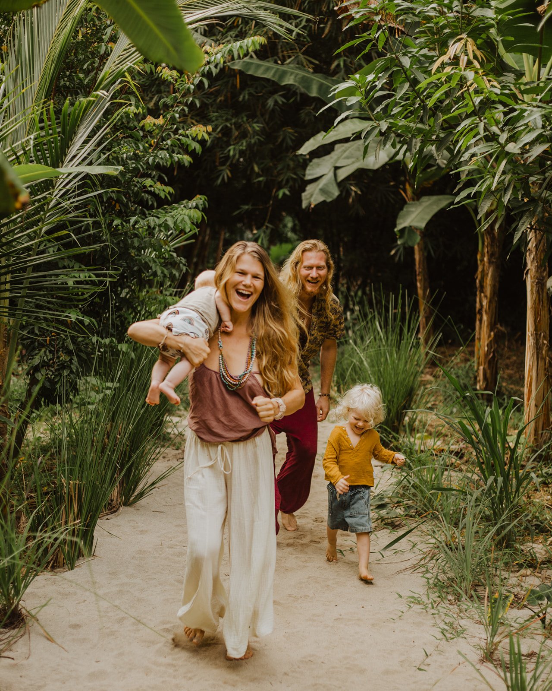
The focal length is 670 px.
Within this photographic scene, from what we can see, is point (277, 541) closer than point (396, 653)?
No

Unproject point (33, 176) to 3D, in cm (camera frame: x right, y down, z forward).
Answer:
(-87, -61, 241)

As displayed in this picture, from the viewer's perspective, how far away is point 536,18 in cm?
468

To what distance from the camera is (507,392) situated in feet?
25.4

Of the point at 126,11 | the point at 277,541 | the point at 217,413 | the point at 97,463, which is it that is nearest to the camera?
the point at 126,11

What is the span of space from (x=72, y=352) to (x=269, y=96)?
17.6 feet

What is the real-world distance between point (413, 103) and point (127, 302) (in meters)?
2.25

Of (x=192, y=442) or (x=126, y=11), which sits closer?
(x=126, y=11)

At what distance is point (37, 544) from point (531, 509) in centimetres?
297

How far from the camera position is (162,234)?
4.75 meters

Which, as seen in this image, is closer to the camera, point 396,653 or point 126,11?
point 126,11

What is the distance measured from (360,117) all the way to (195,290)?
217 inches

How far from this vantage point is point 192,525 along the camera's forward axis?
2754 millimetres

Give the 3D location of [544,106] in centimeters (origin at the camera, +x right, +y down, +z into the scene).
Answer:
(125, -111, 312)

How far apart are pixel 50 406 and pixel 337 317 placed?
1863 mm

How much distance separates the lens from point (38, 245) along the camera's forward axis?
349 cm

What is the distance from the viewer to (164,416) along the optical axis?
4953 mm

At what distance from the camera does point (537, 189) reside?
4129 mm

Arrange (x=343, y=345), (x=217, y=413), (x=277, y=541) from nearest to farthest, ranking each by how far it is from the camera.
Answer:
(x=217, y=413)
(x=277, y=541)
(x=343, y=345)

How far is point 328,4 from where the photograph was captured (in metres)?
7.36

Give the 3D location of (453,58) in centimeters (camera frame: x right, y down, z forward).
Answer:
(111, -179, 418)

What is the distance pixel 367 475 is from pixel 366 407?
0.43 meters

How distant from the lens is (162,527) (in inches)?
171
